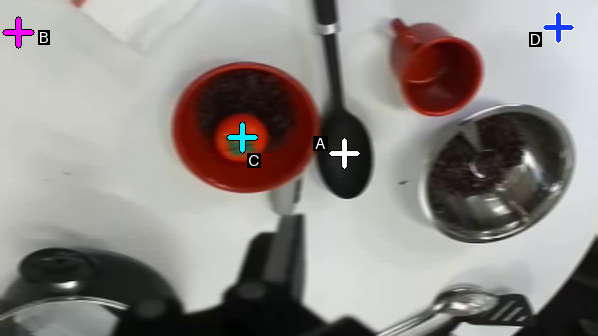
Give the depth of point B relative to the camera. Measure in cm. 63.4
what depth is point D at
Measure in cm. 66.0
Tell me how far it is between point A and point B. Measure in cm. 38.4
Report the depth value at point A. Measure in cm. 69.1
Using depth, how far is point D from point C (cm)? 40.5
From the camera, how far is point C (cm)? 65.6
